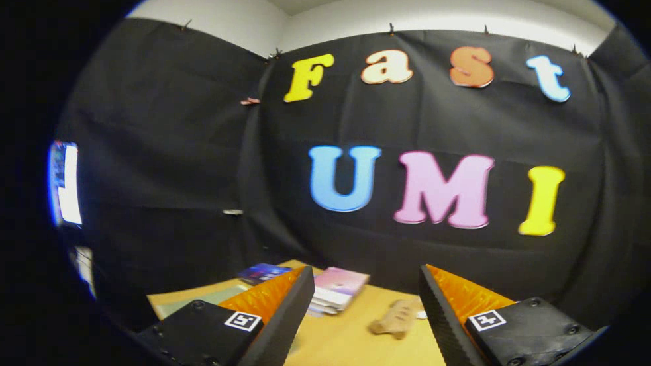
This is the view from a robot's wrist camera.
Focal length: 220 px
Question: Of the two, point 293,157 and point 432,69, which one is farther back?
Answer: point 293,157

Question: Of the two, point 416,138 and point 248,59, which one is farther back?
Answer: point 248,59

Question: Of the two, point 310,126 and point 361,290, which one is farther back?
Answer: point 310,126

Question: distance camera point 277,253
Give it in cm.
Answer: 109.7

